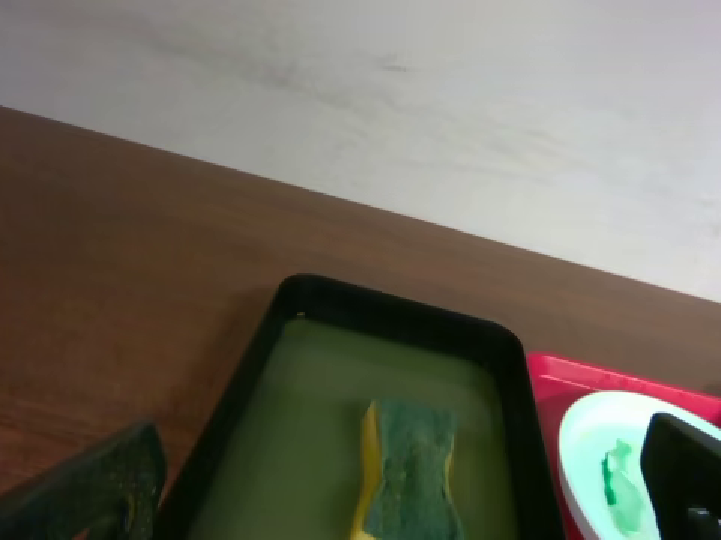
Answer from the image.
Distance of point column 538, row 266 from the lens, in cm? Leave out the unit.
59.9
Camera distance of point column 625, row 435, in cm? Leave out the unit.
35.7
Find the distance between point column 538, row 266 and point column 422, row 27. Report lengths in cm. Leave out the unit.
31.3
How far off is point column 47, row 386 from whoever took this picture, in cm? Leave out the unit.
29.9
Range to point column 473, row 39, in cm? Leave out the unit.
52.8
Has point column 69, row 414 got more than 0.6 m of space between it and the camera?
no
